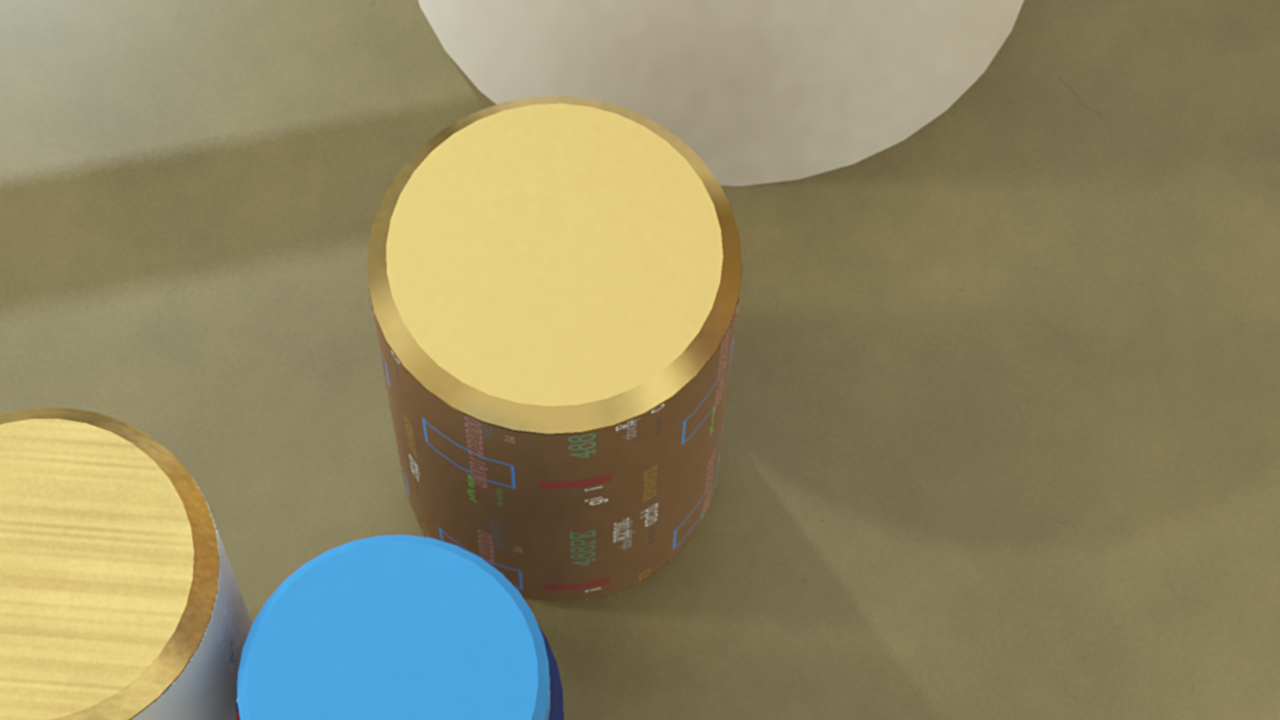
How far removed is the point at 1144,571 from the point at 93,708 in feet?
0.842

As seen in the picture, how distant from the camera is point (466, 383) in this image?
50.5 cm

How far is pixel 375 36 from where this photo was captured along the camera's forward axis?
2.174 feet

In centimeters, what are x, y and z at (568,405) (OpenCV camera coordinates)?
(-1.4, 0.9, 50.4)

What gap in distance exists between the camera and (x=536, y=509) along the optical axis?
0.544 m

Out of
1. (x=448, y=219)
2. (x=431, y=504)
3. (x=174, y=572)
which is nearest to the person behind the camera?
(x=174, y=572)

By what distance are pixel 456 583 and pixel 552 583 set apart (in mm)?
104

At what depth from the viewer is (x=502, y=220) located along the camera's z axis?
51.9 cm

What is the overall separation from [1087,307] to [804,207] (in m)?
0.073

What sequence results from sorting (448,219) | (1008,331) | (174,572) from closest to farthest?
(174,572)
(448,219)
(1008,331)

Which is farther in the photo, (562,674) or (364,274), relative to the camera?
(364,274)

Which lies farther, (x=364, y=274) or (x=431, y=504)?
(x=364, y=274)

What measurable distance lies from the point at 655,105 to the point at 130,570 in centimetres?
19.3

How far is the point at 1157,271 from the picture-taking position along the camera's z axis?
2.099 ft

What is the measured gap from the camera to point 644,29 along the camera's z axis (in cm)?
58.1

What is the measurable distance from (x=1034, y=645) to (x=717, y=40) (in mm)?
155

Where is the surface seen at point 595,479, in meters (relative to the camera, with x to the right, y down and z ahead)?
(-0.009, 0.024, 0.531)

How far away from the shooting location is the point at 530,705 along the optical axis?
47.4 cm

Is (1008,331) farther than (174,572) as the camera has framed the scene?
Yes

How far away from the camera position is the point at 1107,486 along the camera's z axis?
2.025 feet

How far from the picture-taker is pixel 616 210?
1.708ft

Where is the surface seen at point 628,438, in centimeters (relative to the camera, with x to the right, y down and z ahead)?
(-0.2, 1.5, 51.6)

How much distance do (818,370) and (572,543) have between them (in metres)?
0.094
